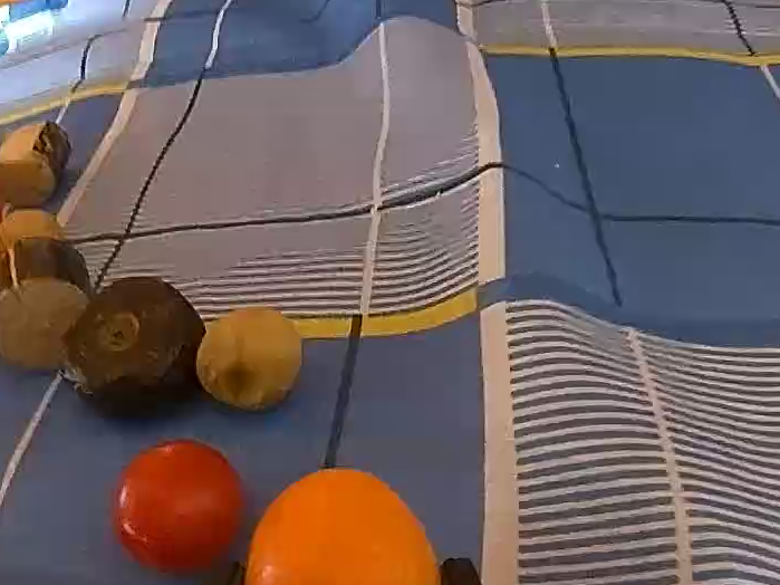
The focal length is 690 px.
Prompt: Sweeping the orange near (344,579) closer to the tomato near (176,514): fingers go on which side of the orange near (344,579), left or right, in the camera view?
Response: right

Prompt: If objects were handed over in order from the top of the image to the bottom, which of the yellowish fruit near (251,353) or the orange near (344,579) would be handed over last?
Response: the orange

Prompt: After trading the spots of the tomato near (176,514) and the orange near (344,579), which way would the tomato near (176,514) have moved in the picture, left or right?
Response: right

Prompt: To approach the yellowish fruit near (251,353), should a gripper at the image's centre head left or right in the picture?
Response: left

